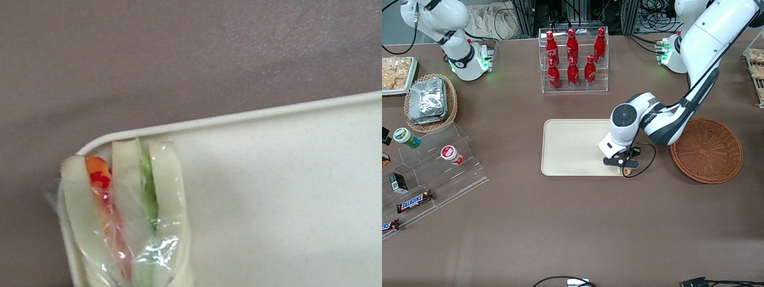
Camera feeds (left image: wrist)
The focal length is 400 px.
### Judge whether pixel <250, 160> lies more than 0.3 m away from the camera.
No

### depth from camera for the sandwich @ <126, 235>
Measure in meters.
0.162 m

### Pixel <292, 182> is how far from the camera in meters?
0.189 m

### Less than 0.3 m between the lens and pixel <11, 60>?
Yes

